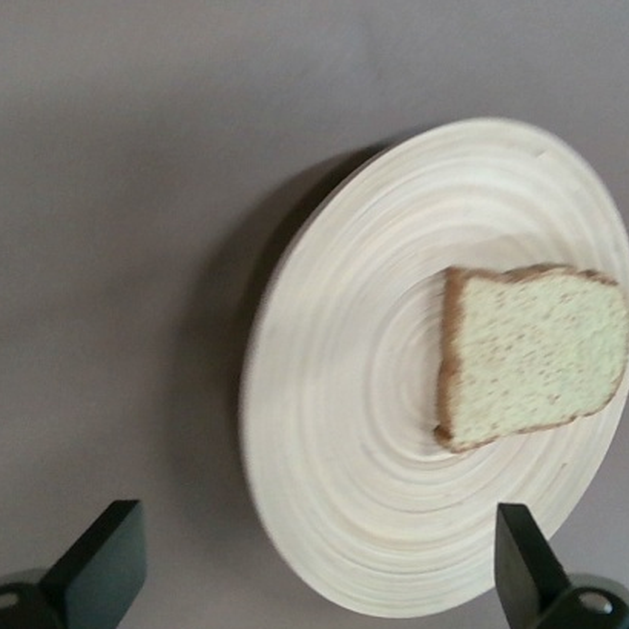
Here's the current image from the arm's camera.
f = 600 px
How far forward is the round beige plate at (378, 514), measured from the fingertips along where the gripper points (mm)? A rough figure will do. 193
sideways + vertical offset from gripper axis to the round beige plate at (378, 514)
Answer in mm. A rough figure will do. right 22, down 78
